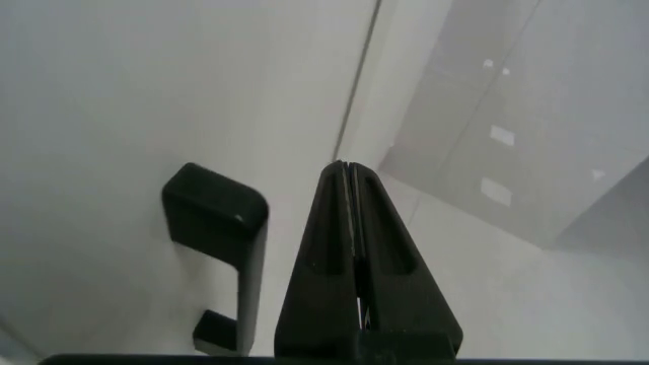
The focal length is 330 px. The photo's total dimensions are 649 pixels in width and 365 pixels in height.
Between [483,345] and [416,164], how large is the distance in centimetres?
55.7

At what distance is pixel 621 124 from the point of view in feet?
2.587

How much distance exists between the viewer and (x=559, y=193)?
3.101ft

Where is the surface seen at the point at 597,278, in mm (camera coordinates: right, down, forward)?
(895, 309, 1056)

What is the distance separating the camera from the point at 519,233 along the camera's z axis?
1078 mm

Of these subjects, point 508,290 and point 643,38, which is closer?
point 643,38

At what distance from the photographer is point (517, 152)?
93.5cm

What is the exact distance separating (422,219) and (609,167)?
51.0cm

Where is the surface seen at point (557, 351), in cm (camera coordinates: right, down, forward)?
(60.1, 43.1, 83.3)

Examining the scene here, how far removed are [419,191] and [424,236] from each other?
194 mm

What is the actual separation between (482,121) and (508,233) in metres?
0.420

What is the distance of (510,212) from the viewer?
3.447ft

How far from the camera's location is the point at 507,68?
828mm

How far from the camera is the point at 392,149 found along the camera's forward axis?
1105 millimetres

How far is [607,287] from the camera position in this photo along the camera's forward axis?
1.036 metres

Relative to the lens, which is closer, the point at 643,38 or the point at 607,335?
the point at 643,38
